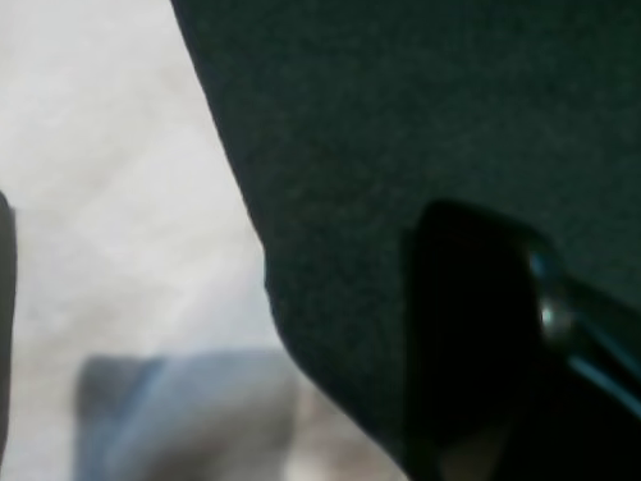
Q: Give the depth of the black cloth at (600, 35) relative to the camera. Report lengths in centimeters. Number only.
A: 14.3
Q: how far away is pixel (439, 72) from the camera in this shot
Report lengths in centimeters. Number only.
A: 13.4
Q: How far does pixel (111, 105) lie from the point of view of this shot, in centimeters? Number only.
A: 11.7
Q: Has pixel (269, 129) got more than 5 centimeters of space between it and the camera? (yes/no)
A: Yes.
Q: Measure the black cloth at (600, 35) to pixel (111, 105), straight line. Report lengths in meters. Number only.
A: 0.090
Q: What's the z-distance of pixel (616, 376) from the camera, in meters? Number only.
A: 0.069
